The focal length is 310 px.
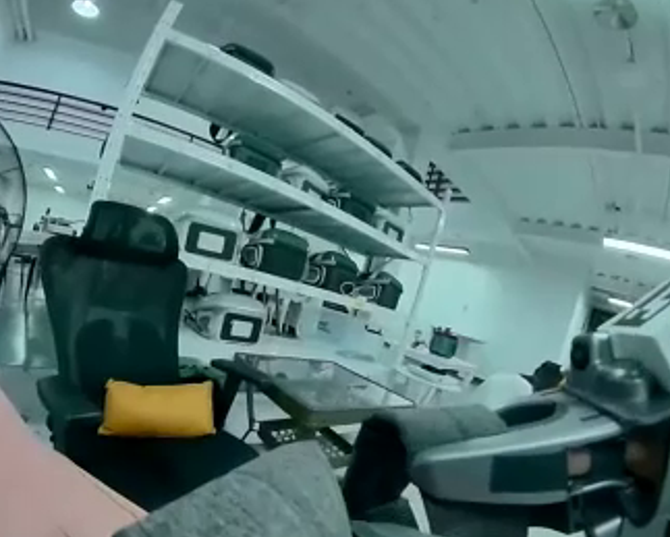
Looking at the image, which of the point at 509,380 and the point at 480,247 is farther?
the point at 480,247

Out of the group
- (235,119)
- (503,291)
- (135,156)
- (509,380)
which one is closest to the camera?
(135,156)

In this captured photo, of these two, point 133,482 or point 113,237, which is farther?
point 113,237

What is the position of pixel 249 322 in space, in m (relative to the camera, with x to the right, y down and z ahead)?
(-0.444, 0.267, 1.589)

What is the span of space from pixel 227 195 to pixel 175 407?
1.340 m

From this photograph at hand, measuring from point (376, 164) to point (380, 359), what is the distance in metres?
1.377

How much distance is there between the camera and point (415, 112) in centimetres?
275.5

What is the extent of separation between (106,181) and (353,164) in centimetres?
139.8

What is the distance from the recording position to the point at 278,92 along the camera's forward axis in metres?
1.435

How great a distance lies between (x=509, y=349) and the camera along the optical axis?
4.874 metres

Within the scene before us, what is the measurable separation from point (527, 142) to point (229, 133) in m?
2.352

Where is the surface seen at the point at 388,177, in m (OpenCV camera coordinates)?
(0.336, -0.588, 2.049)

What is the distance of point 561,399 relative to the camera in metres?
0.155

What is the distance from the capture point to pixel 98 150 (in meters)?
5.699

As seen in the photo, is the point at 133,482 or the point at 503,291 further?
the point at 503,291

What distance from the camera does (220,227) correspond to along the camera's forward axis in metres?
1.516

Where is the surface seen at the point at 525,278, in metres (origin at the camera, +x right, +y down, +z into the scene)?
(3.271, 0.028, 5.025)

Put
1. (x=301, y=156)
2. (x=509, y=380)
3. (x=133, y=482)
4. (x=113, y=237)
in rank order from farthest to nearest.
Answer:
(x=509, y=380)
(x=301, y=156)
(x=113, y=237)
(x=133, y=482)

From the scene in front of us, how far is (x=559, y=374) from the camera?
3948 mm

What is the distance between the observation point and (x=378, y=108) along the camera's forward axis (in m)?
2.745

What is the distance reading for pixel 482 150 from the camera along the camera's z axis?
113.41 inches

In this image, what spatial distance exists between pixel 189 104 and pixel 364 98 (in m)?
1.501

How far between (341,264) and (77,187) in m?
7.385
